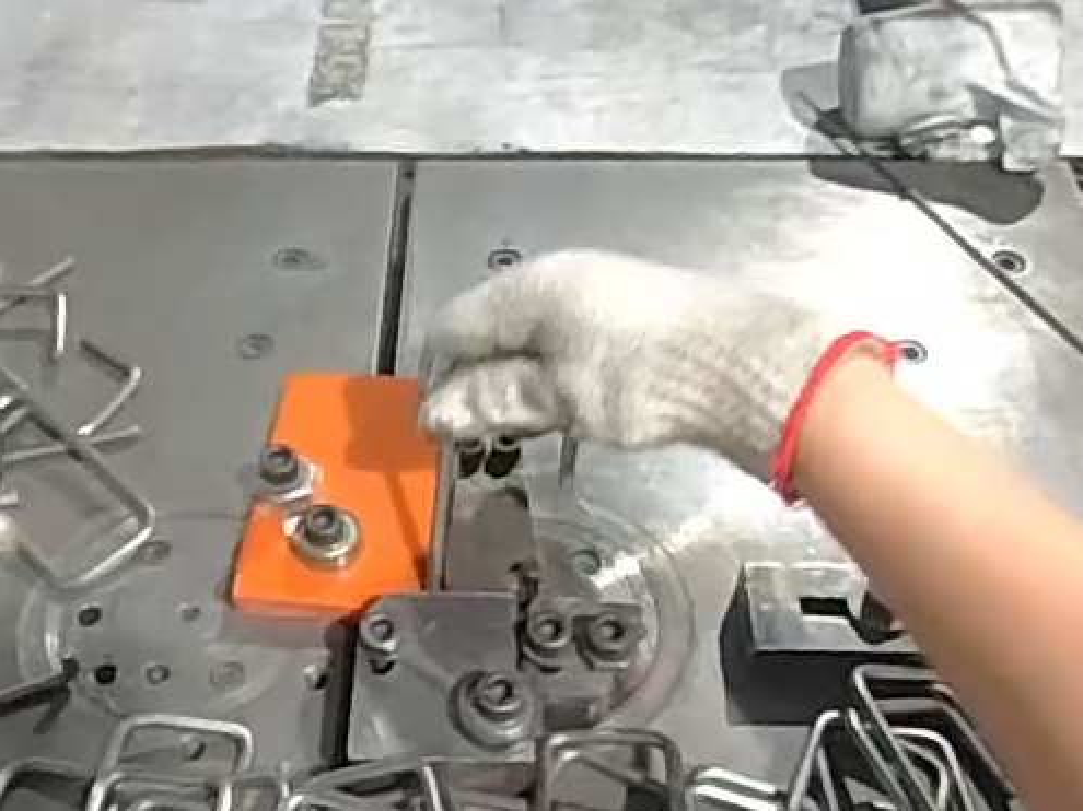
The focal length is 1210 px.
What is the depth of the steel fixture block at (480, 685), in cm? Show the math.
Edges: (353, 674), (646, 671)
Physical span ~ 10.6 cm
Span in pixels = sqrt((646 - 353)**2 + (674 - 671)**2) = 293 px
Depth = focal length * physical span / span in pixels = 1210 * 10.6 / 293 = 43.8 cm
